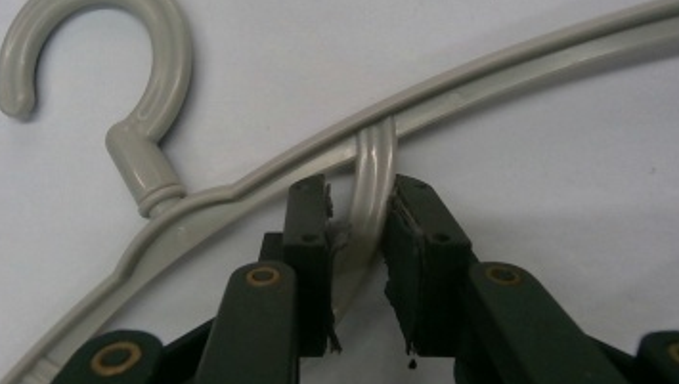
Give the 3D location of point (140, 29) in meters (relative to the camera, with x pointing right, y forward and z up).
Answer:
(-0.061, 0.124, 0.050)

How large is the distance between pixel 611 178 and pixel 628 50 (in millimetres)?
31

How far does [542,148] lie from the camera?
0.362 feet

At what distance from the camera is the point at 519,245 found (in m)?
0.111

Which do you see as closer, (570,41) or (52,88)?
(570,41)

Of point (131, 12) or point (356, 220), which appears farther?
point (131, 12)

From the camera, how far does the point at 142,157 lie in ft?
0.368

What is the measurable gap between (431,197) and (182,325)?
84 mm

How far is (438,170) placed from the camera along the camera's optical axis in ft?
0.371

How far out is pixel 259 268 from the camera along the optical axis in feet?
0.233

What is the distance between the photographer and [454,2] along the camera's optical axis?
0.113 meters

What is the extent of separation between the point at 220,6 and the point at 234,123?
0.035 metres

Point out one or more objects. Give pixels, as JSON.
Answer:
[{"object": "grey hanger", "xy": [205, 203]}]

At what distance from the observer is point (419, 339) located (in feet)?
0.247

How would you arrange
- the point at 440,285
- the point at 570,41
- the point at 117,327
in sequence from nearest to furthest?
the point at 440,285, the point at 570,41, the point at 117,327

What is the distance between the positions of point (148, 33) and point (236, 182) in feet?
0.190

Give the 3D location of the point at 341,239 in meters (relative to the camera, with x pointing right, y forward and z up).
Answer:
(0.000, 0.090, -0.010)

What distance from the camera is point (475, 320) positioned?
0.066 meters
